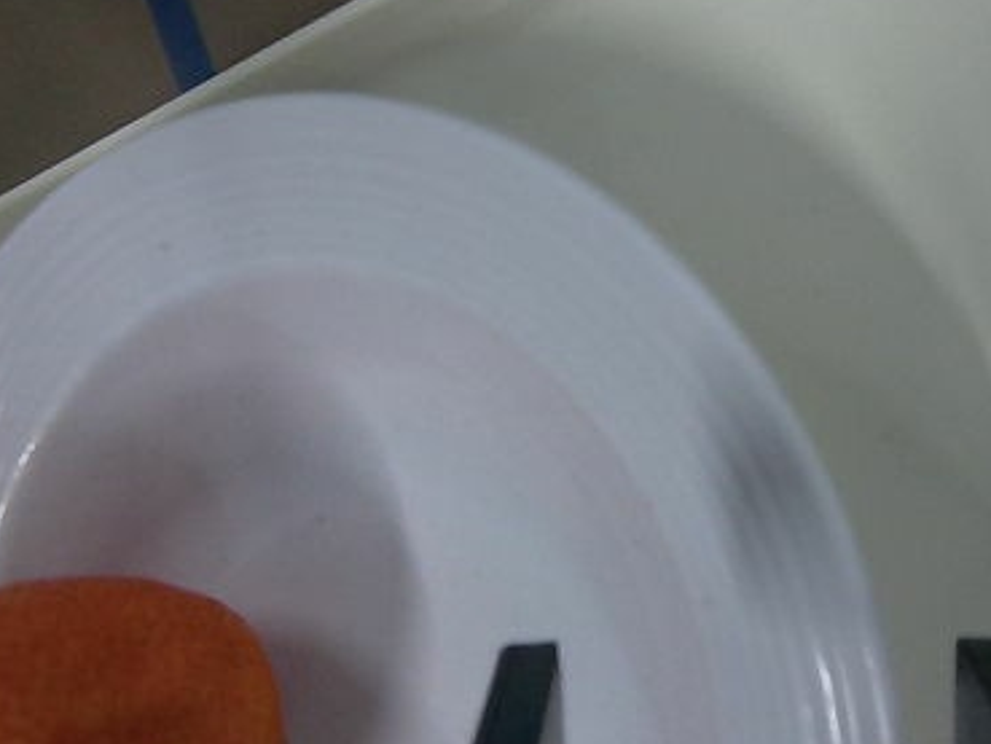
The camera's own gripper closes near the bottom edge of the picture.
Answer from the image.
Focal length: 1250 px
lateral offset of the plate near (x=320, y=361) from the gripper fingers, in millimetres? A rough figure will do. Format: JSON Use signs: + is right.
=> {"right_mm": -80}
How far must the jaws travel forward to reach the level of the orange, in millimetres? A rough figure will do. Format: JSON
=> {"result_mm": 43}
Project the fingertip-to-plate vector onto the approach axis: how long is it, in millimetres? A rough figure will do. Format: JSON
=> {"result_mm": 92}
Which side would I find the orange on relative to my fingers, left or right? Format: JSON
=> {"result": "left"}
